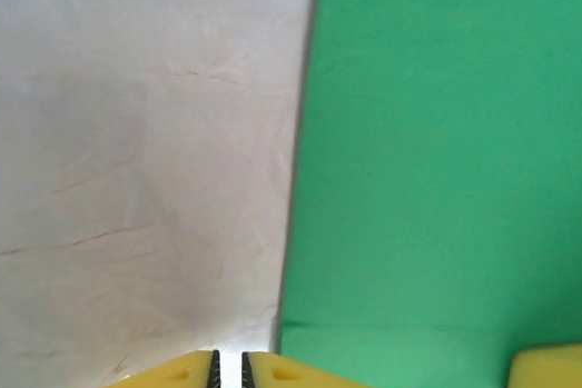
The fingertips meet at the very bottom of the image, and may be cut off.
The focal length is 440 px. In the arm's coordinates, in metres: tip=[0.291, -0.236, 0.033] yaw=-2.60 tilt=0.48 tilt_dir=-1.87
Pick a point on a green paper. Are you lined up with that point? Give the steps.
Green paper: at (440, 225)
Where the gripper would land: (209, 346)
Gap right in the picture ~ 0.060 m
Gap up in the picture ~ 0.027 m
Picture right, in the arm's axes = (cos(yaw), sin(yaw)) = (cos(-2.60), sin(-2.60)) = (-0.857, -0.516)
Picture up, in the arm's axes = (-sin(yaw), cos(yaw)) = (0.516, -0.857)
Move = gap right * picture right + gap up * picture up = 0.060 * (-0.857, -0.516) + 0.027 * (0.516, -0.857) = (-0.037, -0.054) m
Goal = tip + move = (0.291, -0.236) + (-0.037, -0.054) = (0.254, -0.290) m
Length of the move = sqrt((-0.037)**2 + (-0.054)**2) = 0.065 m
Lined up (within 0.02 m)? 0.065 >= 0.02, so no
